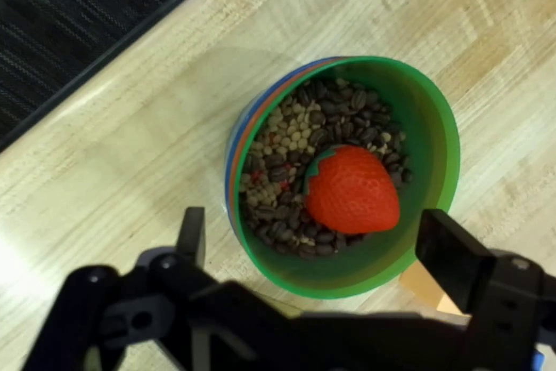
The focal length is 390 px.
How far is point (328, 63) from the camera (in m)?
0.181
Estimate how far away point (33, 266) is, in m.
0.214
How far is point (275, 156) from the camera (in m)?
0.224
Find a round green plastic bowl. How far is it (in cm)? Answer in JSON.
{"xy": [424, 130], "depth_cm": 21.5}
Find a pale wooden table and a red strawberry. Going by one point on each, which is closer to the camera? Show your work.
Pale wooden table: pixel (139, 121), depth: about 20.9 cm
Red strawberry: pixel (351, 192), depth: about 18.6 cm
Comparison: 18.6 < 20.9
Closer to the camera: red strawberry
